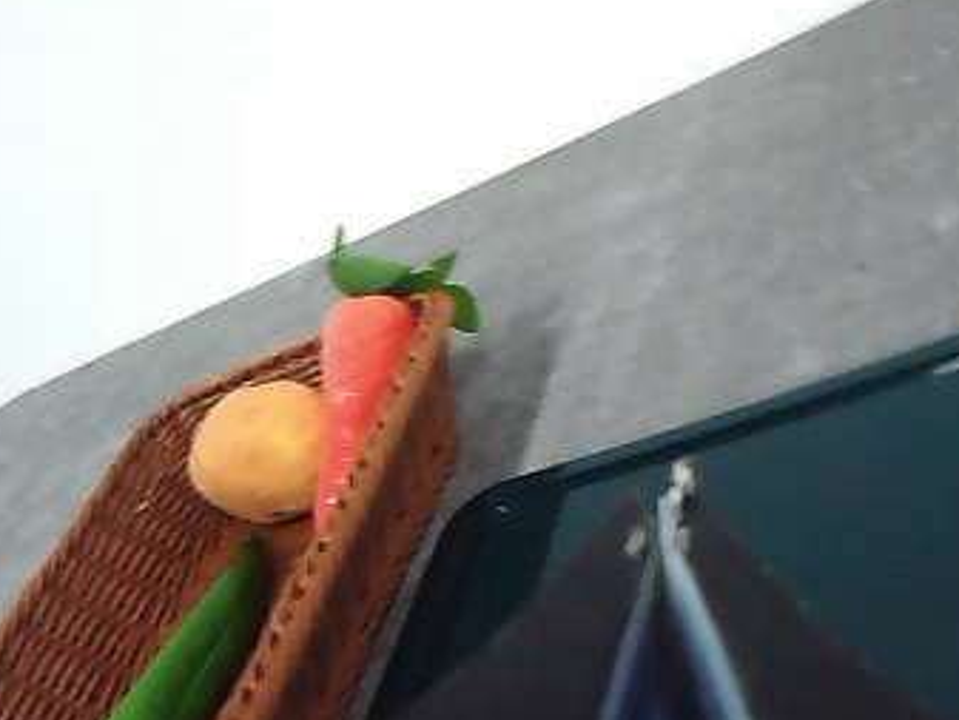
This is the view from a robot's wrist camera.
**Question:** How far forward until the jaws are level with the dark tray located at (923, 536)? [mm]
**Answer:** about 212 millimeters

**Question:** From what the wrist cam shows, up or down to be dead-on the dark tray located at (923, 536)?
**Answer:** down

**Question:** L/R offset to the dark tray located at (923, 536) from the tips? [mm]
**Answer:** 79 millimeters to the right

